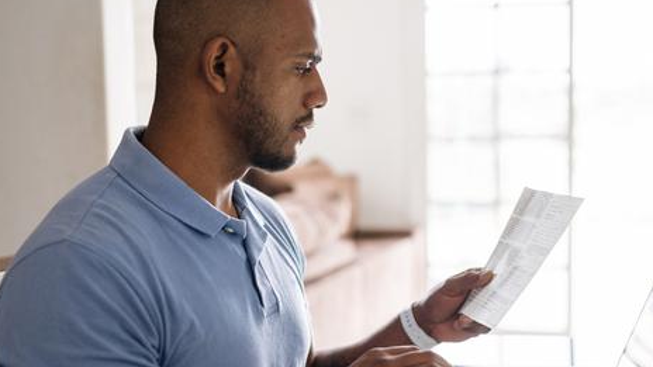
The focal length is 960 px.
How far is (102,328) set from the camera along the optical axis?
102cm

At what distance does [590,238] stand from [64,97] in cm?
663

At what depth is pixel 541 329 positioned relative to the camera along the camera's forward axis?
494 cm

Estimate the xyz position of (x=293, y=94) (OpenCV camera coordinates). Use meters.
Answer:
(-0.04, -0.12, 1.27)

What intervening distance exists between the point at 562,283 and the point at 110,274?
13.6ft

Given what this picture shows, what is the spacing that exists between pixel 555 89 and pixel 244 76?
12.6 ft

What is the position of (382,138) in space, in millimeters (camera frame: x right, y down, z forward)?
(294, -238, 5071)

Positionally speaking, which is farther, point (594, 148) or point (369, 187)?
point (594, 148)

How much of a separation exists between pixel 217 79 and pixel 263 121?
0.08m

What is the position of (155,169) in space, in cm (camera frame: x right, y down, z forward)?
(-22, -2, 122)

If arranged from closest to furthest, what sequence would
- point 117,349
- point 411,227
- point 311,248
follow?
point 117,349
point 311,248
point 411,227

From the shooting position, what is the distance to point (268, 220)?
151 centimetres

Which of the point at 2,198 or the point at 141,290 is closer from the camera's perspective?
the point at 141,290

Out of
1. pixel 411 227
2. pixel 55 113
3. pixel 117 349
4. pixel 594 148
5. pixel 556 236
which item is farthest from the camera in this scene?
pixel 594 148

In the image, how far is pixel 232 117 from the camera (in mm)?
1272

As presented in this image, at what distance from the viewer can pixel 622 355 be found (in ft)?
4.51

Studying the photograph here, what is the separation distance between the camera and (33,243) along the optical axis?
1055 millimetres

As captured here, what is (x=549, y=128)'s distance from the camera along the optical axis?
4.89m

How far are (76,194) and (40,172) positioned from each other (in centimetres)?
116

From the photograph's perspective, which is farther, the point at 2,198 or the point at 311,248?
the point at 311,248

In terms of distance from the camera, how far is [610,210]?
8673mm

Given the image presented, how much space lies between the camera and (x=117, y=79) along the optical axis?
7.39 feet

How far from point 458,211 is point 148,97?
171 centimetres
